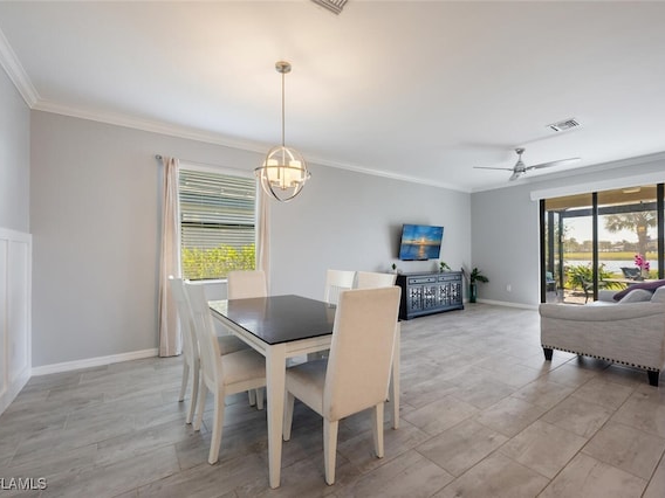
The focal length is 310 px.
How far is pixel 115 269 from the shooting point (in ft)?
11.2

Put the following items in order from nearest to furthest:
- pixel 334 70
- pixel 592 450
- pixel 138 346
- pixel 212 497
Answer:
pixel 212 497, pixel 592 450, pixel 334 70, pixel 138 346

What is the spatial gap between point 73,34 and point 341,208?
3.60 m

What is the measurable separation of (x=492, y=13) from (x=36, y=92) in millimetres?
3860

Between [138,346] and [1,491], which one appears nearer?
[1,491]

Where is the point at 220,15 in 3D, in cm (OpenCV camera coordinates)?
(-70, -148, 197)

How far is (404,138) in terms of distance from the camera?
4.03m

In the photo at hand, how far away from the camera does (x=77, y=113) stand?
3241mm

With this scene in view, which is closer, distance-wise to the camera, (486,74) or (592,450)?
(592,450)

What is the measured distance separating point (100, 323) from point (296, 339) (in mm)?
2856

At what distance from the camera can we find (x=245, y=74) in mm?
2588

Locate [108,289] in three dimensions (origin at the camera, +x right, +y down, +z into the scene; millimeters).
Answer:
(-2412, 436, 3385)

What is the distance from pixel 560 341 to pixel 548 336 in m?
0.11

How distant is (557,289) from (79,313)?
24.8 feet

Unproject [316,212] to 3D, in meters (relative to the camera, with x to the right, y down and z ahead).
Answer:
(-0.24, -0.57, 4.80)

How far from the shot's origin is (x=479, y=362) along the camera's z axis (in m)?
3.25

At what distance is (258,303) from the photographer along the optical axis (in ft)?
8.94

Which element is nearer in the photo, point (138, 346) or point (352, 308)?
point (352, 308)

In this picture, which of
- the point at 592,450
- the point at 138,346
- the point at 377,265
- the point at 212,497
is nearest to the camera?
the point at 212,497

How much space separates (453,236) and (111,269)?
625 cm

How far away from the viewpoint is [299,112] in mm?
3304

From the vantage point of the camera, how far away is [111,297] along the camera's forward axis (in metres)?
3.40

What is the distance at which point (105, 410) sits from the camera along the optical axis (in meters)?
2.38
